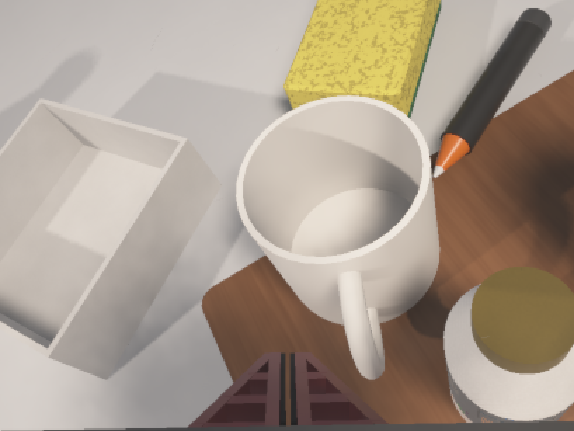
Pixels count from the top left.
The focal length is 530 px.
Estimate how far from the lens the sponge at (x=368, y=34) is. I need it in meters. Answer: 0.319 m
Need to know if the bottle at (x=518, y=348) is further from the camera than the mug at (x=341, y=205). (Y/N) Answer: N
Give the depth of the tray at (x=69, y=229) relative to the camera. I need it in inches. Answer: 14.2 in
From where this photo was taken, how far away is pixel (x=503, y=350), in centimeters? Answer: 15.2 cm
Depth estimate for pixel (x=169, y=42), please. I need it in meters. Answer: 0.431 m
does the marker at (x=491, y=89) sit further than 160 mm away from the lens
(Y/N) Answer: Y
